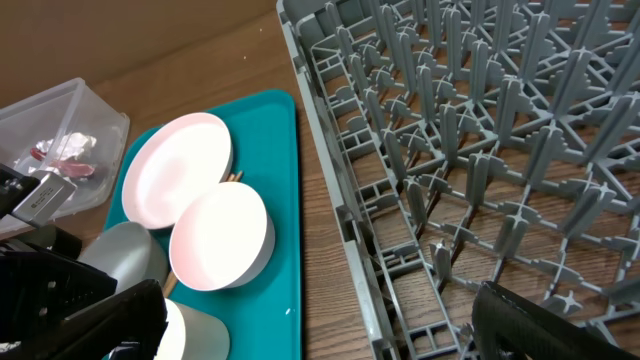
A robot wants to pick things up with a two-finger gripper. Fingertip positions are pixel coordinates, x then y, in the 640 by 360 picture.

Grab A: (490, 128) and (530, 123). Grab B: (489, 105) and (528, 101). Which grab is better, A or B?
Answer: B

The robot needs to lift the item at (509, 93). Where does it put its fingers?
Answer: [[485, 91], [530, 118]]

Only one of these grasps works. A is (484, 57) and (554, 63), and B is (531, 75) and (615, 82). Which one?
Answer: B

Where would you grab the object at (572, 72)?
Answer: [[534, 83], [611, 75]]

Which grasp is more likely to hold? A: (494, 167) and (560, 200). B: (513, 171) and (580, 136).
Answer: B

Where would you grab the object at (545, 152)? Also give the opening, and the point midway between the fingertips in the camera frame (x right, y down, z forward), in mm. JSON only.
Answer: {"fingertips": [[518, 144], [572, 158]], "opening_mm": 37, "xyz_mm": [176, -21, 249]}

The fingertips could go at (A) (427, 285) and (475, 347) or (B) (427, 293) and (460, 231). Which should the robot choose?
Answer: B

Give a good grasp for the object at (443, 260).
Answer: [[419, 266], [466, 261]]

